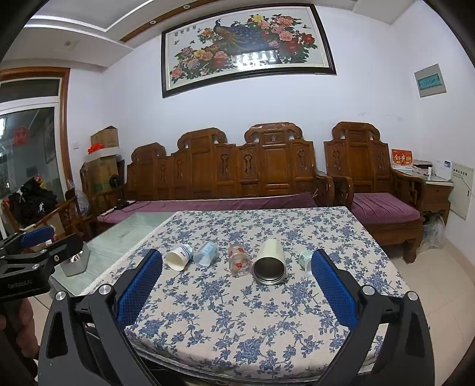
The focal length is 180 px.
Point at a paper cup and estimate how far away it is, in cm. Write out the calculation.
Location: (177, 259)
Opposite edges: (171, 250), (188, 262)
Apparent span = √((188 - 171)² + (262 - 250)²) = 21 px
Physical span ≈ 6.3 cm
Distance from the camera = focal length · physical span / apparent span = 180 · 6.3 / 21 = 54.0 cm
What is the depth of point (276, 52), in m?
1.32
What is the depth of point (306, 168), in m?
1.51
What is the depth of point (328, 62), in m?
1.22
